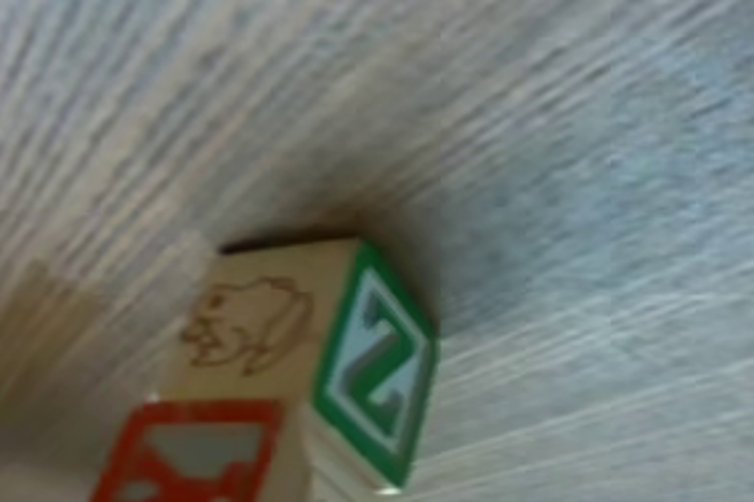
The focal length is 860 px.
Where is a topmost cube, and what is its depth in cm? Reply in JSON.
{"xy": [309, 330], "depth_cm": 12.3}
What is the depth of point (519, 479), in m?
0.195
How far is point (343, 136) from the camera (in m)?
0.115
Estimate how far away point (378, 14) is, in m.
0.097
